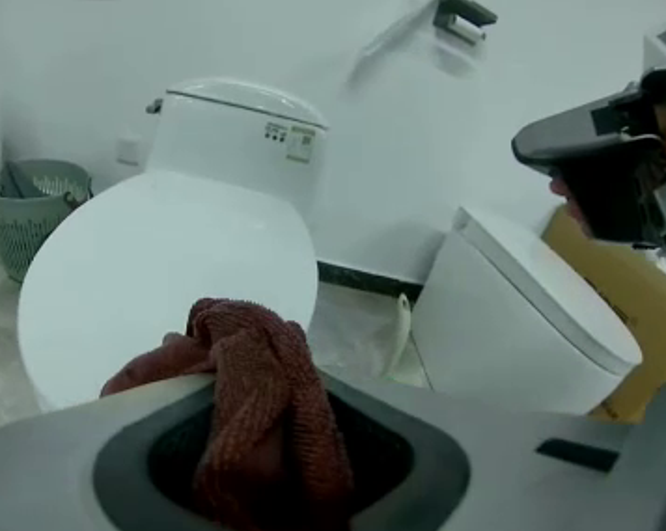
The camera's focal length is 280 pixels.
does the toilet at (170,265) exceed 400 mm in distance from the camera no
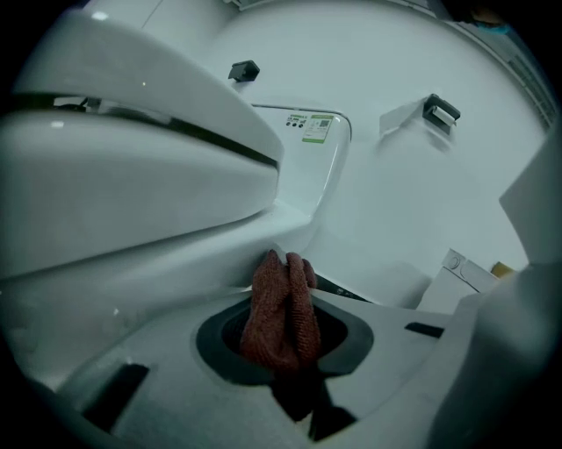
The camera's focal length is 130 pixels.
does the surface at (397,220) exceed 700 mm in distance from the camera no
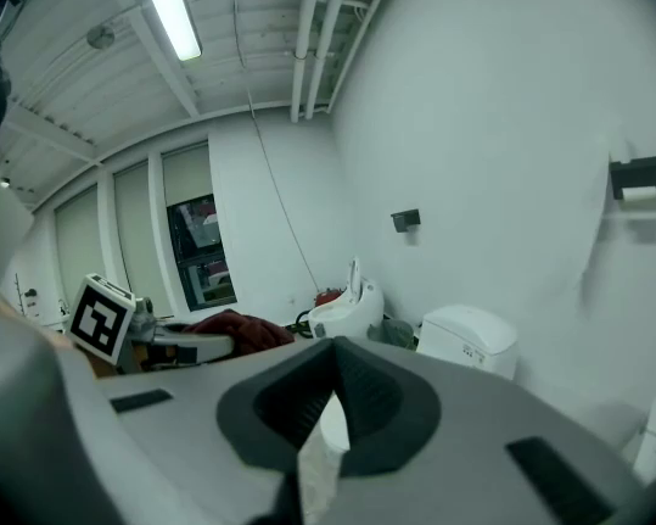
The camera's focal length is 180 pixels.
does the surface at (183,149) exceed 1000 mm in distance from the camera yes
